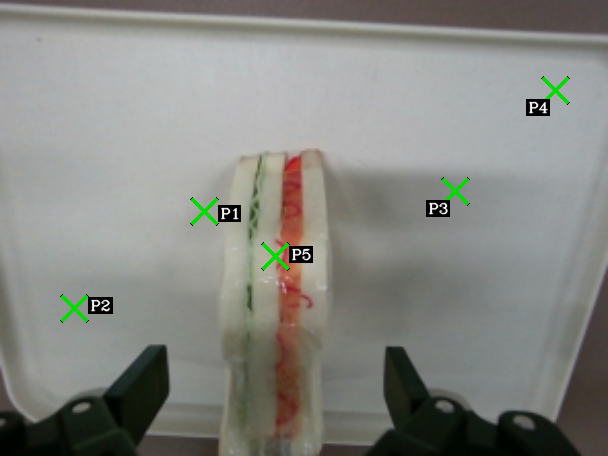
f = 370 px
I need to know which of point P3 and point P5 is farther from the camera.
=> Point P3
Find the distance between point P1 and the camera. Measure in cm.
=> 22.1 cm
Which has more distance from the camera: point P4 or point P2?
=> Point P2
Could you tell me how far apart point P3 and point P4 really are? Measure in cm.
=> 7.3 cm
